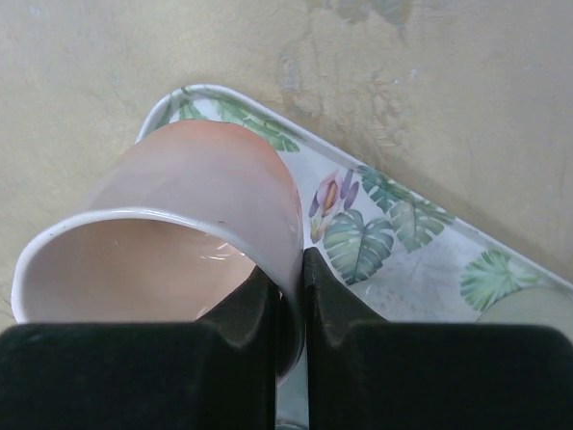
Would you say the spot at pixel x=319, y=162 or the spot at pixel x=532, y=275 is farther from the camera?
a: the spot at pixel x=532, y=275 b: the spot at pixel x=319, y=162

a

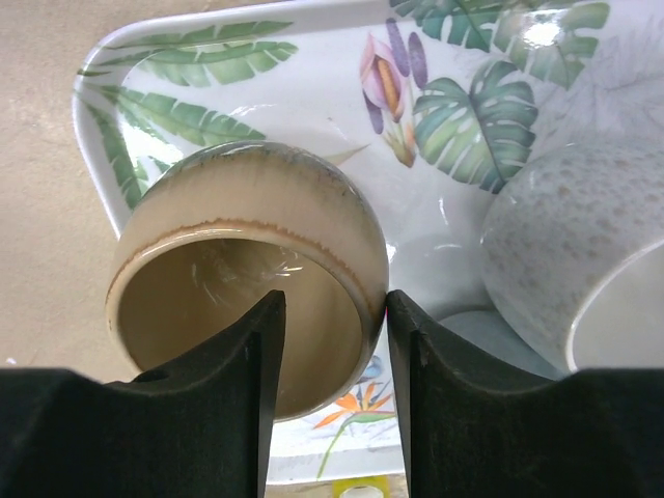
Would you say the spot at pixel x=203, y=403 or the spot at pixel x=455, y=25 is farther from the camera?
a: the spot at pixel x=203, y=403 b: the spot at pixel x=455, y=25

b

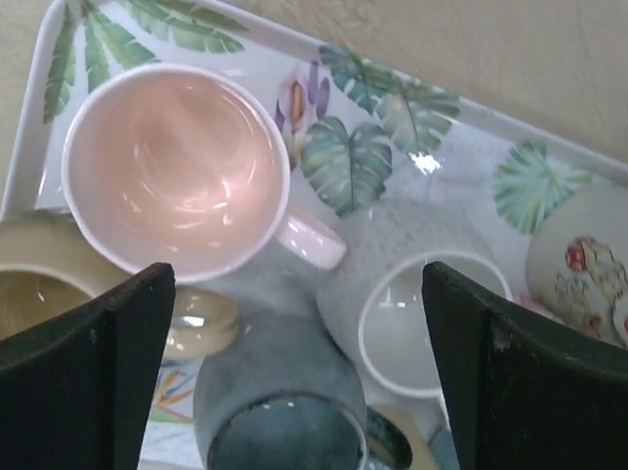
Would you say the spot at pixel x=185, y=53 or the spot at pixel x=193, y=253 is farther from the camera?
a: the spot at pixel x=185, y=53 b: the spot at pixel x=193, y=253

a

